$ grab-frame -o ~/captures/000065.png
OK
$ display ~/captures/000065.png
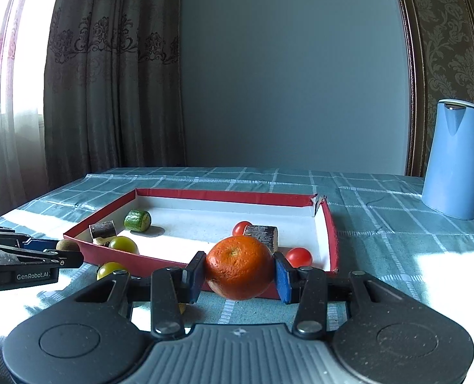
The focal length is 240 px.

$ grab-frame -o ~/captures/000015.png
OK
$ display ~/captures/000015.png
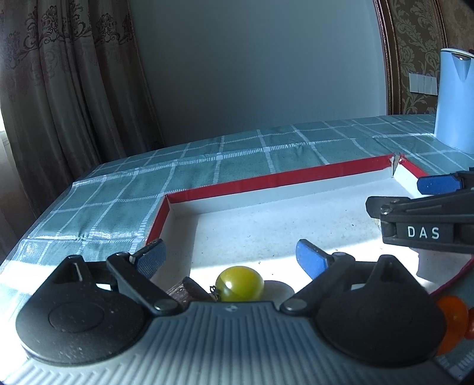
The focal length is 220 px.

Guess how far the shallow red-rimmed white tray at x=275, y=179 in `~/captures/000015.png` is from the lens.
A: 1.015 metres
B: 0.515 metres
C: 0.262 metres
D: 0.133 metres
C
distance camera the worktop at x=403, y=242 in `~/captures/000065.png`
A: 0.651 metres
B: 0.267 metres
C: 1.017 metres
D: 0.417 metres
B
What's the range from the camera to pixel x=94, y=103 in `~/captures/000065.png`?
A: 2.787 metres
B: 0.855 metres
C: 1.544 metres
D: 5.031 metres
B
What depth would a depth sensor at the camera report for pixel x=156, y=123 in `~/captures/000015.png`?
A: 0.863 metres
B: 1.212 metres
B
